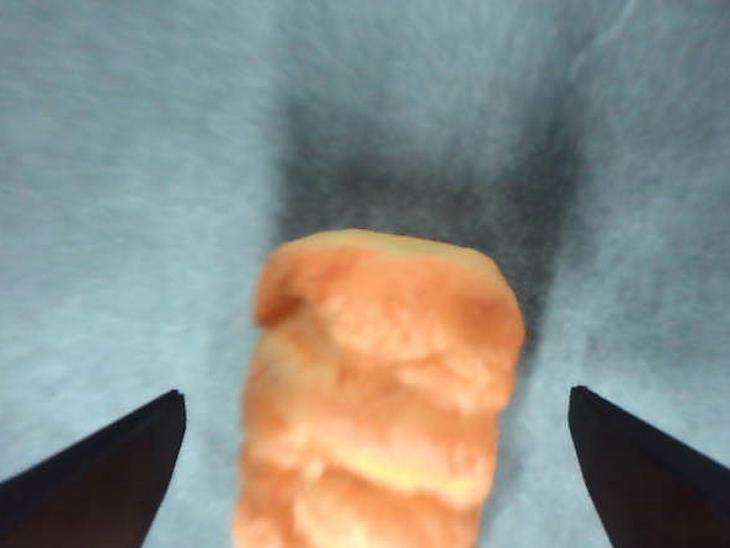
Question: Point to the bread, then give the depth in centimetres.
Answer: (379,399), 10.4 centimetres

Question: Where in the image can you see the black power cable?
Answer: I don't see a black power cable.

